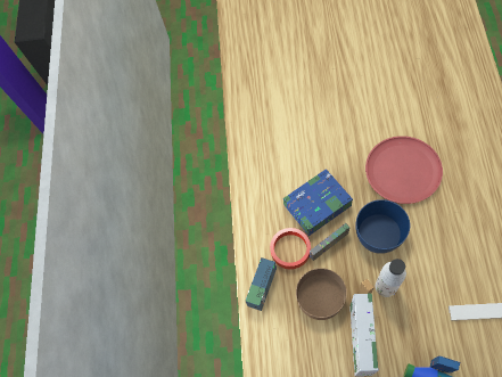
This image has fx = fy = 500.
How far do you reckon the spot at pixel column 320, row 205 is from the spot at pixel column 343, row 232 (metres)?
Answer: 0.084
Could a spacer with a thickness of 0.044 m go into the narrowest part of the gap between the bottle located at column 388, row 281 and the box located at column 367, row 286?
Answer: Nope
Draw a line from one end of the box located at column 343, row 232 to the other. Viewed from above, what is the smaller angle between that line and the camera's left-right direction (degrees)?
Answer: 37
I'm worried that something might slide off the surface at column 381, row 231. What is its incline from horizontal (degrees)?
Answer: 0
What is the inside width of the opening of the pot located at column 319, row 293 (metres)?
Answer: 0.106
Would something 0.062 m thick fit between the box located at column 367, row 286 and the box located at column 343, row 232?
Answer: Yep
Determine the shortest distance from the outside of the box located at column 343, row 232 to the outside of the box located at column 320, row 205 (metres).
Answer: 0.037
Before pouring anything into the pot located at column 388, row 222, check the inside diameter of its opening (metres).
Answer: 0.114
